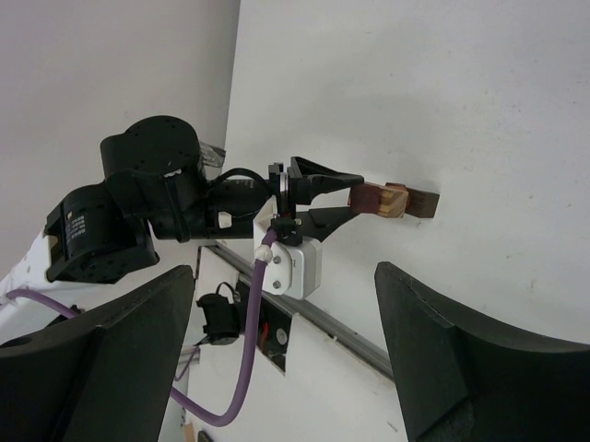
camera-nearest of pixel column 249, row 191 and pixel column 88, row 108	pixel column 249, row 191
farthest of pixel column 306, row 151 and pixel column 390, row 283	pixel column 306, row 151
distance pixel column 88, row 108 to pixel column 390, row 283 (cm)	79
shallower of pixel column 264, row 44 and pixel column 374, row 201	pixel column 374, row 201
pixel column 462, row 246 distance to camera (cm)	40
